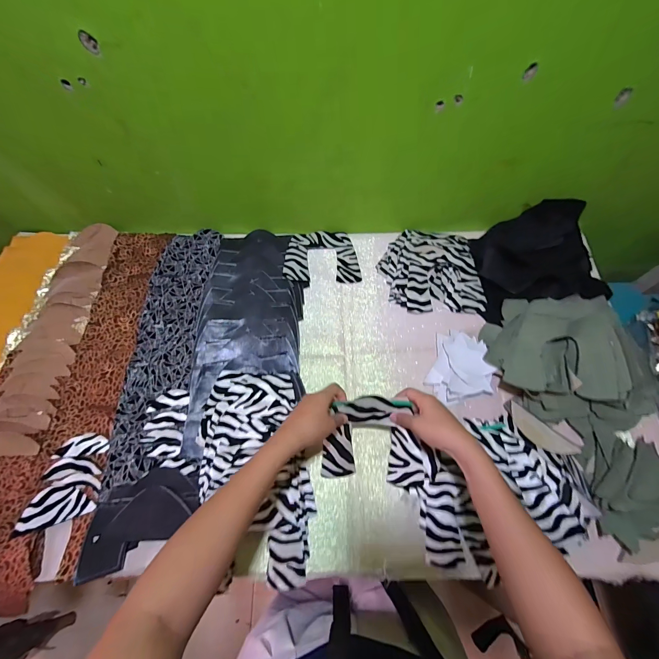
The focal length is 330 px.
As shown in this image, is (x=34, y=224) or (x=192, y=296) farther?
(x=34, y=224)

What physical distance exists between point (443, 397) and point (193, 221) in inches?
23.70

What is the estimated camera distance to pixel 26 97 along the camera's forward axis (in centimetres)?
47.2

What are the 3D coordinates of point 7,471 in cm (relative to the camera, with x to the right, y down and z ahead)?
(-49.5, 21.9, 50.2)

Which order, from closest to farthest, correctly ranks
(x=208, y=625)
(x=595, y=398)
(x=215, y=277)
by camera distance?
(x=595, y=398) < (x=215, y=277) < (x=208, y=625)

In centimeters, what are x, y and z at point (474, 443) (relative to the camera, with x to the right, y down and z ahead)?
(17.9, 14.1, 40.3)

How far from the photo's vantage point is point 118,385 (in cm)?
56.0

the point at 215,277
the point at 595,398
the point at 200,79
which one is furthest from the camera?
the point at 215,277

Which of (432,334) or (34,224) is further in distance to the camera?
(34,224)

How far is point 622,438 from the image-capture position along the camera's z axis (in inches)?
20.19

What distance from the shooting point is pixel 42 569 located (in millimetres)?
459

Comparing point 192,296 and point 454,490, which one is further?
point 192,296

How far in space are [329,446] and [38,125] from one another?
671mm

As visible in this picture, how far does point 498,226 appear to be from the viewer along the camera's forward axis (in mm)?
676

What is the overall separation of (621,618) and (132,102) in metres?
1.21

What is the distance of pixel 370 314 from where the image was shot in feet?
2.07

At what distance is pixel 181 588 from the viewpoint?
275mm

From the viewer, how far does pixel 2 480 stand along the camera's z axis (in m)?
0.50

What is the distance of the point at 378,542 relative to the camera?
0.47 m

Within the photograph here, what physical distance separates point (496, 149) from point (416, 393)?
461 millimetres

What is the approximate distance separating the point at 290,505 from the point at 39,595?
3.494 feet

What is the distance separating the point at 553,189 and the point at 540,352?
1.042 ft

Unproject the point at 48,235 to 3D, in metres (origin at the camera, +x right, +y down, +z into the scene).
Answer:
(-0.602, -0.202, 0.700)
